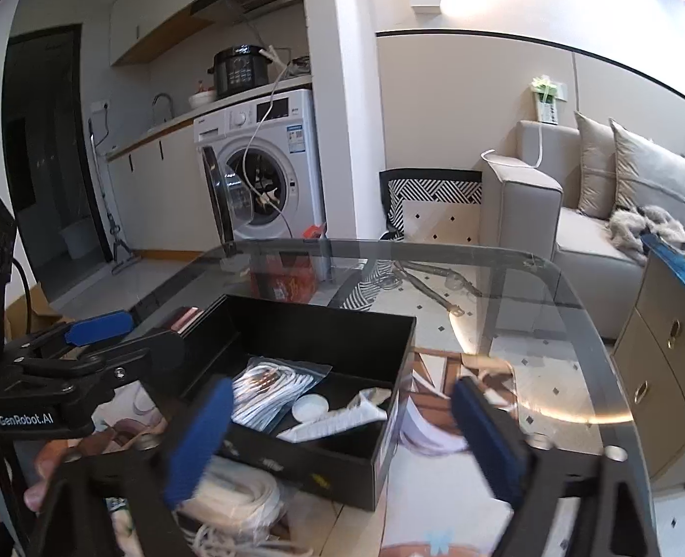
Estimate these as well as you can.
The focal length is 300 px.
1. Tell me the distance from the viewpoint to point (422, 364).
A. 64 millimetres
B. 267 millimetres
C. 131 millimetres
B.
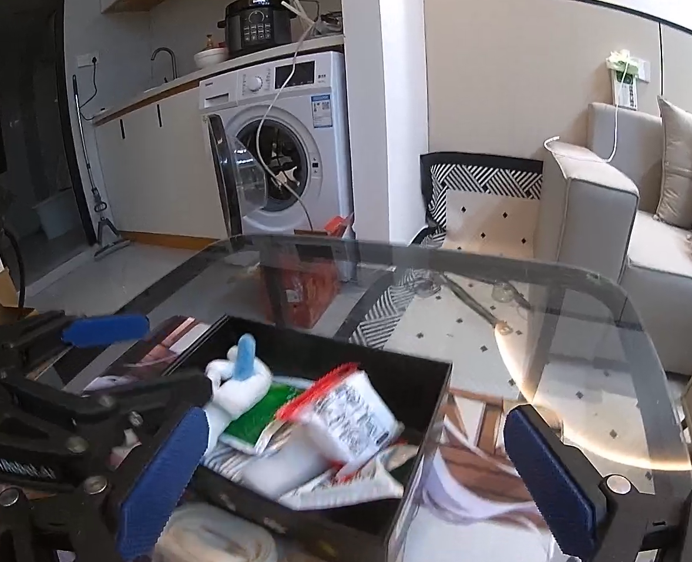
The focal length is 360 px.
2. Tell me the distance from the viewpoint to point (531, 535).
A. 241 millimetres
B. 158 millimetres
B.
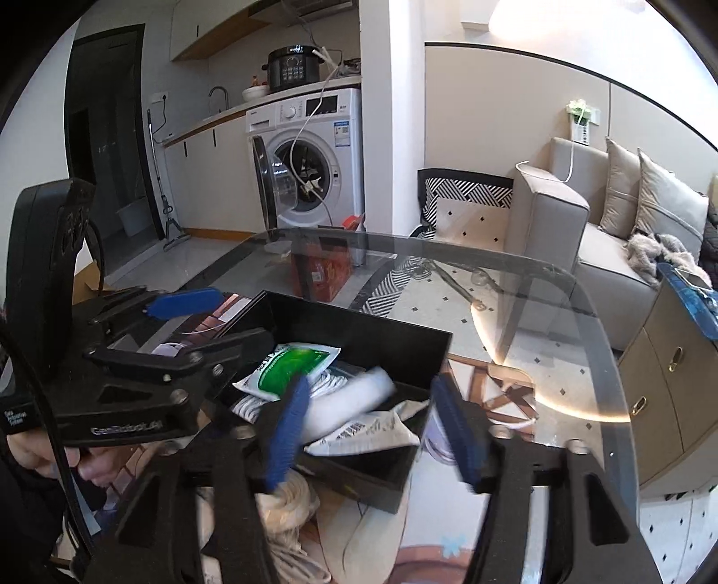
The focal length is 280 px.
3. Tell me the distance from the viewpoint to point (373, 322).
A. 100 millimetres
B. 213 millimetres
B.
